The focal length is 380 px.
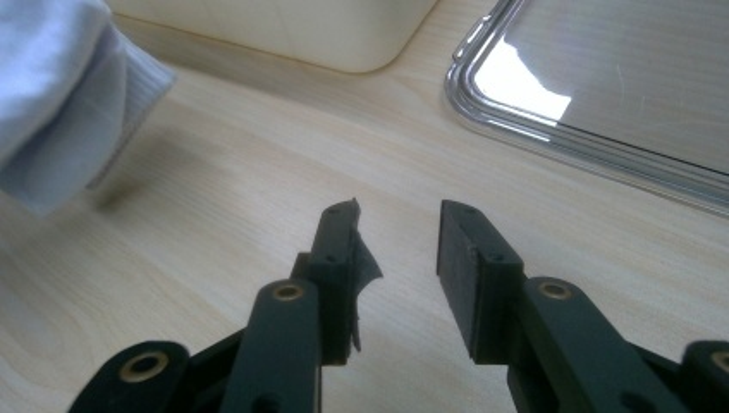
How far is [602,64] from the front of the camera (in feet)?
0.62

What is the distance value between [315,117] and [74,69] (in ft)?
0.34

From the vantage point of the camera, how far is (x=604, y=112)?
173mm

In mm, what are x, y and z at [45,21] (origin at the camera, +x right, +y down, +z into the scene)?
(-117, -68, 136)

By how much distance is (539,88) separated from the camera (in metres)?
0.19

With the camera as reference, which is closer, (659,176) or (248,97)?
(659,176)

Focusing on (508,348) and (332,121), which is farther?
(332,121)

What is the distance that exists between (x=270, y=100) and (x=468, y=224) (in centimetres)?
16.5

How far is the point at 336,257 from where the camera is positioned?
7.6cm

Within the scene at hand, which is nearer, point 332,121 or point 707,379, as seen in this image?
point 707,379

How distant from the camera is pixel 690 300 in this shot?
13.0cm

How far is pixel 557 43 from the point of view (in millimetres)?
200

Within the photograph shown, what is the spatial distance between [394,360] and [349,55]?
0.493 ft

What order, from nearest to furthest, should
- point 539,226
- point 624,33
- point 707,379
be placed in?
point 707,379 < point 539,226 < point 624,33

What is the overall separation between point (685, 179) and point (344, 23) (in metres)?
0.16

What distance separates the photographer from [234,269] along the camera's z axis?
0.528ft

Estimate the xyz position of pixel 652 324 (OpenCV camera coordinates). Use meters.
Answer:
(0.099, 0.041, 0.128)

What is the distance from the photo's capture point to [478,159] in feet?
0.56

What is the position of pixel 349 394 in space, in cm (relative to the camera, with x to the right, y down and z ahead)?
(-0.5, 6.6, 13.0)

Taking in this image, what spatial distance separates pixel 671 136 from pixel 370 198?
0.13m

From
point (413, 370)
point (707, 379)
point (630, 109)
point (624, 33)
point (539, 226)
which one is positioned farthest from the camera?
point (624, 33)

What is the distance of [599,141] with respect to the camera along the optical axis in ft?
0.54

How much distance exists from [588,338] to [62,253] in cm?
21.6
